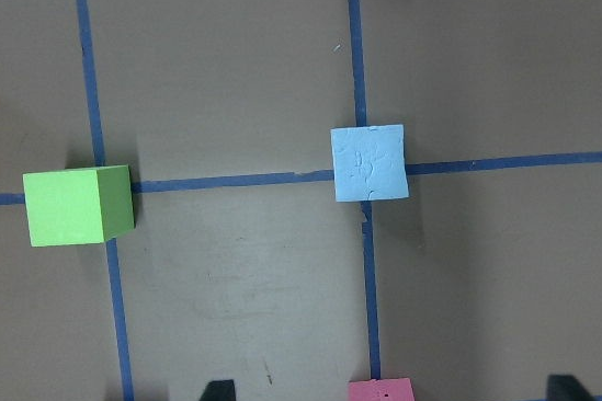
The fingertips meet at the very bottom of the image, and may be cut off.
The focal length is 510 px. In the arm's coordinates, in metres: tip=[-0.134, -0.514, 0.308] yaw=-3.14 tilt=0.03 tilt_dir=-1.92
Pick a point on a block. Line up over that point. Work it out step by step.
Block: at (76, 206)
Spot straight below the gripper: (360, 239)
Error right in the picture ~ -0.231 m
Error up in the picture ~ 0.040 m
Picture right, in the arm's axes = (cos(yaw), sin(yaw)) = (cos(-3.14), sin(-3.14)) = (-1.000, -0.002)
Picture up, in the arm's axes = (-sin(yaw), cos(yaw)) = (0.002, -1.000)
Move = error right * picture right + error up * picture up = -0.231 * (-1.000, -0.002) + 0.040 * (0.002, -1.000) = (0.231, -0.040) m
New position = tip + move = (-0.134, -0.514) + (0.231, -0.040) = (0.097, -0.554) m
Distance to move = sqrt(0.231**2 + (-0.040)**2) = 0.234 m
Lined up to begin with (within 0.02 m)? 0.234 >= 0.02, so no
